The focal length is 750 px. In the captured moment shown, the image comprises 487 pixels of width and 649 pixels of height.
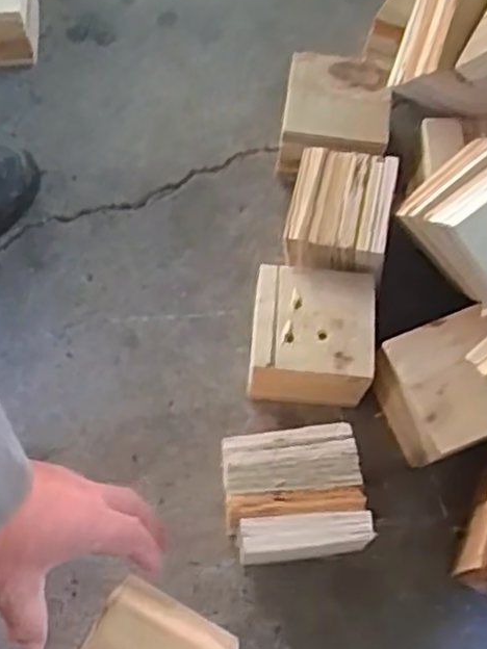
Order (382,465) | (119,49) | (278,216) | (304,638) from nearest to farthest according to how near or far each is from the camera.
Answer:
(304,638)
(382,465)
(278,216)
(119,49)

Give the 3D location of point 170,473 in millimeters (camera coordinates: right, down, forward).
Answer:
(-61, 123, 621)

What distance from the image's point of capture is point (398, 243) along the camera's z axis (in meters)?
0.811

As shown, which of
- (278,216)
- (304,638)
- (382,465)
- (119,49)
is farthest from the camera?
(119,49)

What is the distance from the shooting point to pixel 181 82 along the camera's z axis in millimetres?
810

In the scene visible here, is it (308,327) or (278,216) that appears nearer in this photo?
(308,327)

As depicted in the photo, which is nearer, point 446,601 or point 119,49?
point 446,601

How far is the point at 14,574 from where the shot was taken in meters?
0.444

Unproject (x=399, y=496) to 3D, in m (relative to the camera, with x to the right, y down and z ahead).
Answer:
(0.126, 0.140, 0.626)

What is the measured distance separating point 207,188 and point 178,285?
114 millimetres

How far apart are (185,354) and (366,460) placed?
0.180 metres

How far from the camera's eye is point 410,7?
0.746 metres

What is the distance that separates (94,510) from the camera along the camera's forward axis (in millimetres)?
482

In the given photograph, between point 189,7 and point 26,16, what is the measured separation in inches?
7.88

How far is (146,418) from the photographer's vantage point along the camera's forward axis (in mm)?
637

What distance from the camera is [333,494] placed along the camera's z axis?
1.732 ft

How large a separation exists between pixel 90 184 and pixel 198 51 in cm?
22.5

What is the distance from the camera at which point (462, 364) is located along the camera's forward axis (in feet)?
1.903

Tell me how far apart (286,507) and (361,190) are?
269mm

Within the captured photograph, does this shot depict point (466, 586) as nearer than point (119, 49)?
Yes

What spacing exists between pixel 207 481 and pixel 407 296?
1.175 ft

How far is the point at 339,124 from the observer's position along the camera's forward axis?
2.247 feet

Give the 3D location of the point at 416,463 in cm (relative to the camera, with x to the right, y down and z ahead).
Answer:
(14.2, 11.3, 63.0)
